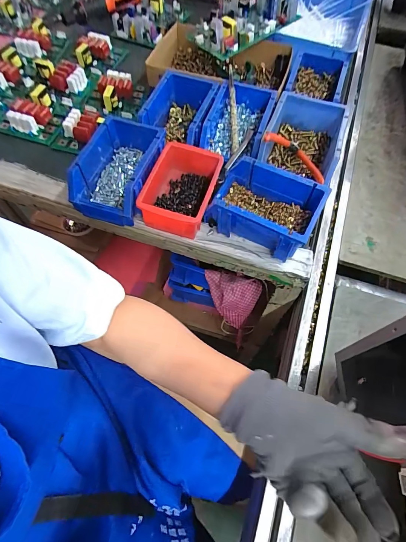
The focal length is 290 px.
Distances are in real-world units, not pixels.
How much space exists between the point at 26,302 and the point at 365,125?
723 mm

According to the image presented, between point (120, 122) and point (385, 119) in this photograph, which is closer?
point (120, 122)

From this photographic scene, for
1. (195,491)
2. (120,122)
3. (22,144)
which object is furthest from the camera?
(22,144)

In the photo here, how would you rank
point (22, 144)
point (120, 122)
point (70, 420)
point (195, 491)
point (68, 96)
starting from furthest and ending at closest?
1. point (68, 96)
2. point (22, 144)
3. point (120, 122)
4. point (195, 491)
5. point (70, 420)

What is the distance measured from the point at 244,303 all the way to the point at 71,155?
0.44 m

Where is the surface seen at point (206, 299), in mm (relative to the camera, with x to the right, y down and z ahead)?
(10, 75, 726)

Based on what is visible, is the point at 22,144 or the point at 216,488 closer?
the point at 216,488

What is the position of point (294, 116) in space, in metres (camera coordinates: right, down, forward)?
(0.167, -0.276, 0.552)

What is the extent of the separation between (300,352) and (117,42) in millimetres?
844

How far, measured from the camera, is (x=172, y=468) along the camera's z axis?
0.41 m

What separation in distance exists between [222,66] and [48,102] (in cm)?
36.1

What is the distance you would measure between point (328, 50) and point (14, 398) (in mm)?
771

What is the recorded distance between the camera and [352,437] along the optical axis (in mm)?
218

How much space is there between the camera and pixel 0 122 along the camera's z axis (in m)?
0.59

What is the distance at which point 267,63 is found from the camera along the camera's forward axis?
0.67 meters

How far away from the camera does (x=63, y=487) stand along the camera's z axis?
0.34 meters

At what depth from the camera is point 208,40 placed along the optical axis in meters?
0.63

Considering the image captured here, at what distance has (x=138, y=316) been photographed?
333mm

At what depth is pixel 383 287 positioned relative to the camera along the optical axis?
48.4 centimetres

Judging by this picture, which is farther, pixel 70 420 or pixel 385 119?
pixel 385 119

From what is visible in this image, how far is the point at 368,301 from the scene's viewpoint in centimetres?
45.1

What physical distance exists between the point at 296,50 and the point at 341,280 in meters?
0.48

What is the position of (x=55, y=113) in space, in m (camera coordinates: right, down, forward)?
(-0.291, -0.308, 0.618)
